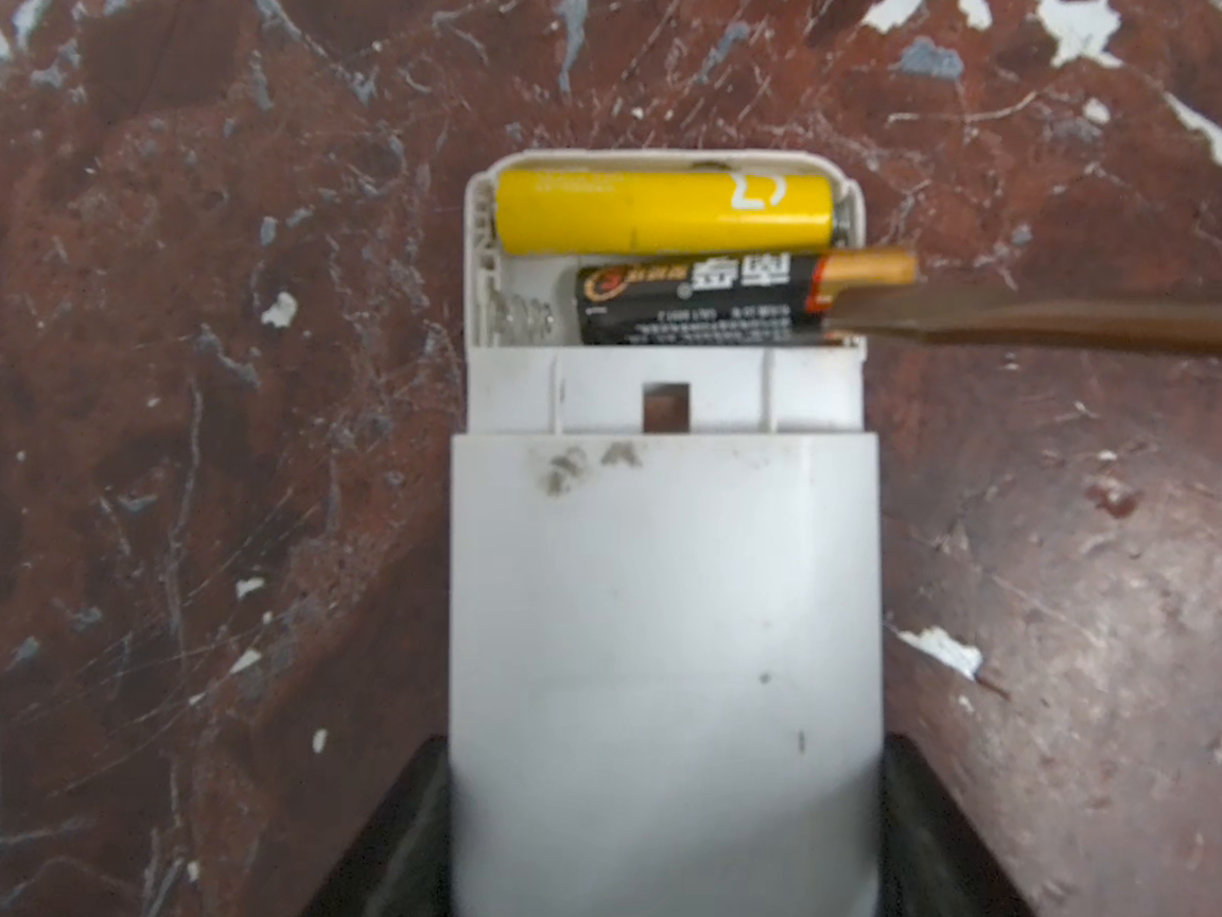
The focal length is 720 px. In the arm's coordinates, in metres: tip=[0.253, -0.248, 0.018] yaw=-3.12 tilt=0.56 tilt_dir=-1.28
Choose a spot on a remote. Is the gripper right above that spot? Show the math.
Remote: at (666, 601)
Going straight down, the gripper lands at: (670, 788)
Gap right in the picture ≈ 0.002 m
Gap up in the picture ≈ 0.025 m
Picture right, in the arm's axes = (cos(yaw), sin(yaw)) = (cos(-3.12), sin(-3.12)) = (-1.000, -0.022)
Picture up, in the arm's axes = (-sin(yaw), cos(yaw)) = (0.022, -1.000)
Move = gap right * picture right + gap up * picture up = 0.002 * (-1.000, -0.022) + 0.025 * (0.022, -1.000) = (-0.001, -0.025) m
Target = tip + move = (0.253, -0.248) + (-0.001, -0.025) = (0.252, -0.273) m
Distance to move = sqrt((-0.001)^2 + (-0.025)^2) = 0.025 m
Lined up (within 0.02 m)? 0.025 >= 0.02, so no
